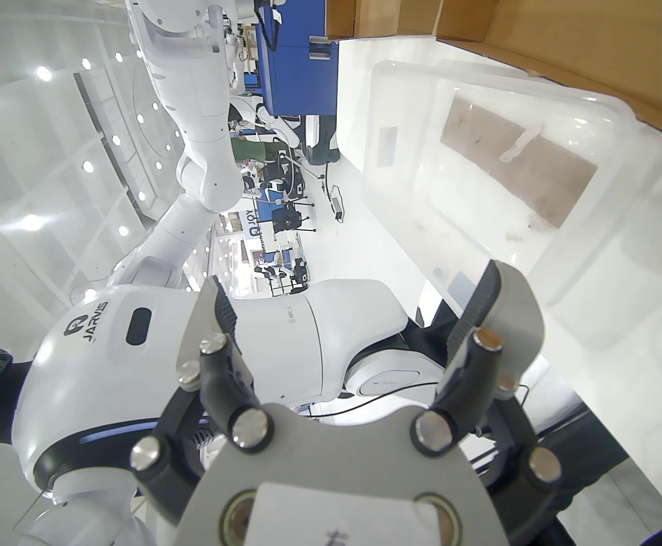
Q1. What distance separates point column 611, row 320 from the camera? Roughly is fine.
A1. 208 millimetres

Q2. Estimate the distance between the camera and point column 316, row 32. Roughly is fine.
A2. 1169 millimetres

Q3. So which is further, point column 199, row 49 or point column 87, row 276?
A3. Point column 87, row 276

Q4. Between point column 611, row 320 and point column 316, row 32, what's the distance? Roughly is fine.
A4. 1571 millimetres

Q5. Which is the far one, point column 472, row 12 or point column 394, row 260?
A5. Point column 394, row 260

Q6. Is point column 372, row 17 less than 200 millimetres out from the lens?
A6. No

